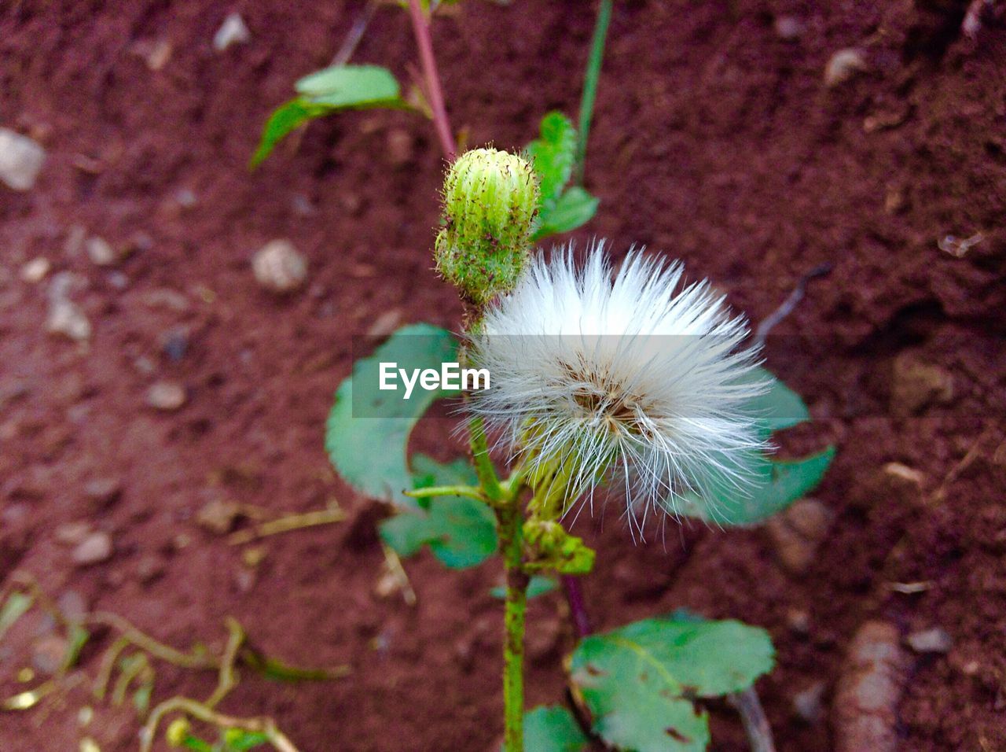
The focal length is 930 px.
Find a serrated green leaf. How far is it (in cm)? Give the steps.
Position in the image: (383, 414)
Edge pixels: (355, 488), (420, 324)
Span in pixels = sqrt((420 - 355)^2 + (488 - 324)^2) = 176 px
Real span: about 1.5 cm
Depth = focal length * real span / span in pixels = 930 * 1.5 / 176 = 7.9 cm
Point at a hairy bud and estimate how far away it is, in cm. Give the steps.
Position in the image: (486, 222)
Edge pixels: (474, 302), (498, 151)
Span in pixels = sqrt((498 - 474)^2 + (302 - 151)^2) = 153 px
Real span: about 1.1 cm
Depth = focal length * real span / span in pixels = 930 * 1.1 / 153 = 6.7 cm
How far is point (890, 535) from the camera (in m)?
0.09
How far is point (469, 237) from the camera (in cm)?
6.6
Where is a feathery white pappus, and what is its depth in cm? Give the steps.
Position in the image: (620, 378)
Edge pixels: (487, 310), (758, 449)
Span in pixels = sqrt((758 - 487)^2 + (449 - 310)^2) = 305 px
Real span: about 2.4 cm
Depth = focal length * real span / span in pixels = 930 * 2.4 / 305 = 7.3 cm
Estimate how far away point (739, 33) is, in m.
0.11
